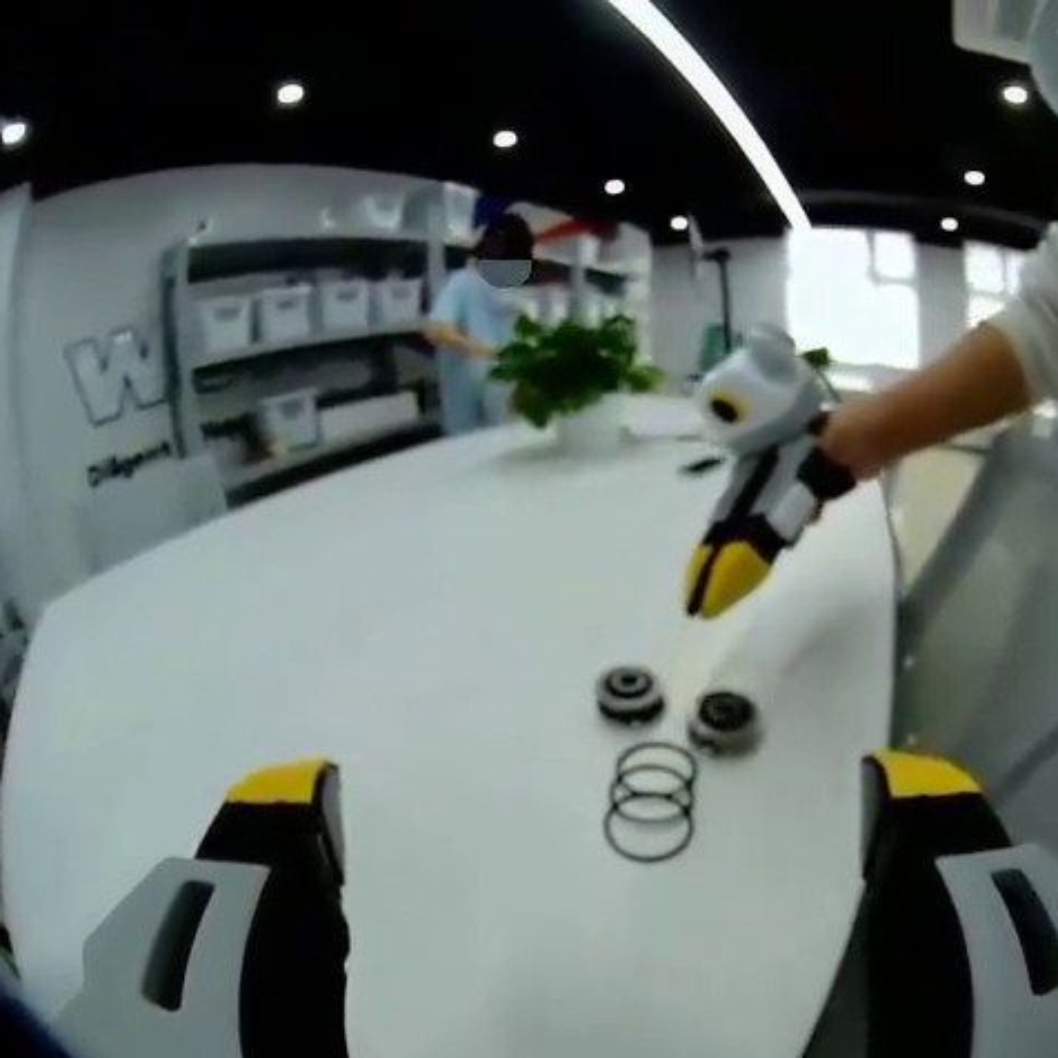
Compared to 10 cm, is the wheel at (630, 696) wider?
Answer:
no
